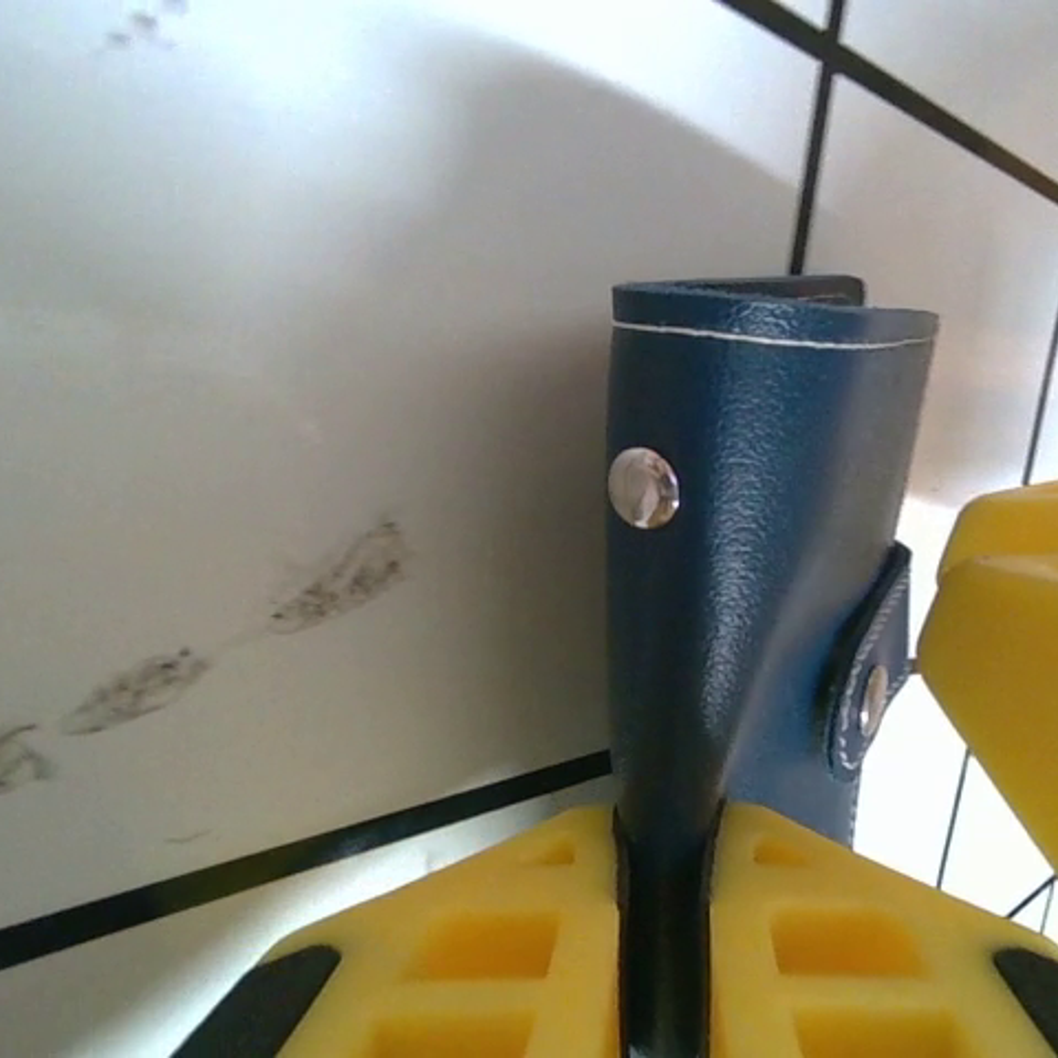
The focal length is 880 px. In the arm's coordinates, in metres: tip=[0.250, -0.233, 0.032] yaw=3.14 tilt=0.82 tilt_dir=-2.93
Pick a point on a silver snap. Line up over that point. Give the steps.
Silver snap: pixel (644, 488)
Spot straight below the gripper: (524, 764)
Gap right in the image: about -0.009 m (measured in the arm's xy plane; from this camera angle, the point appears right of the landing spot)
Gap up in the image: about 0.044 m
Image right, in the arm's axes = (cos(yaw), sin(yaw)) = (cos(3.14), sin(3.14)) = (-1.000, 0.002)
Image up, in the arm's axes = (-sin(yaw), cos(yaw)) = (-0.002, -1.000)
Move = gap right * image right + gap up * image up = -0.009 * (-1.000, 0.002) + 0.044 * (-0.002, -1.000) = (0.009, -0.044) m
New position = tip + move = (0.250, -0.233) + (0.009, -0.044) = (0.259, -0.277) m
Distance to move = sqrt(0.009^2 + (-0.044)^2) = 0.045 m
Already lined up (within 0.02 m)? 0.045 >= 0.02, so no
